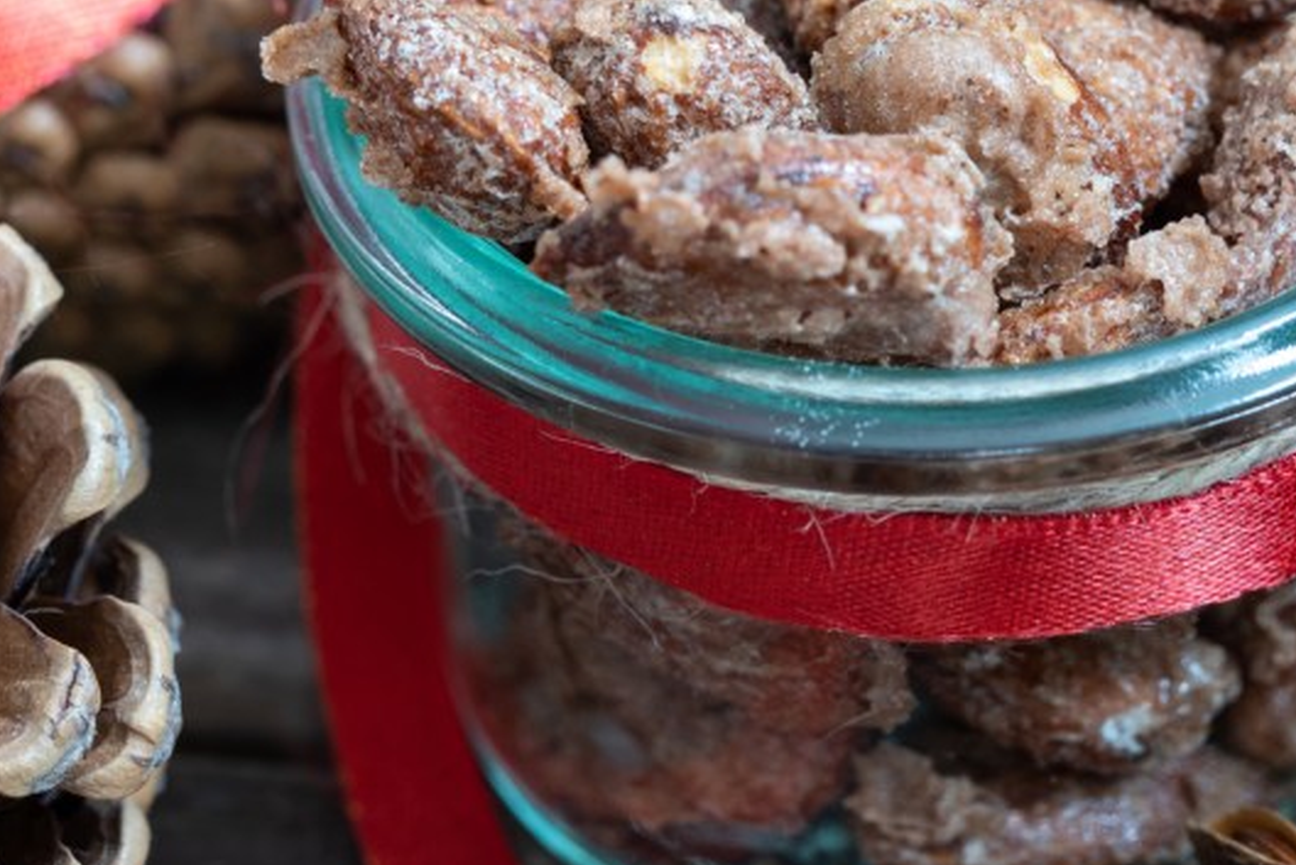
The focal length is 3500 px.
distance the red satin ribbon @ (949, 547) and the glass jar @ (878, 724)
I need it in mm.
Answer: 19
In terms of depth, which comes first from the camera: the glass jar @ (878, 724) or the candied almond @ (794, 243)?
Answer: candied almond
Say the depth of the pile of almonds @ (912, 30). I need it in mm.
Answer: 205
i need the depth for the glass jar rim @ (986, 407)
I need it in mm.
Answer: 203
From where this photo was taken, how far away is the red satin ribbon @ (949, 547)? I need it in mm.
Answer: 211
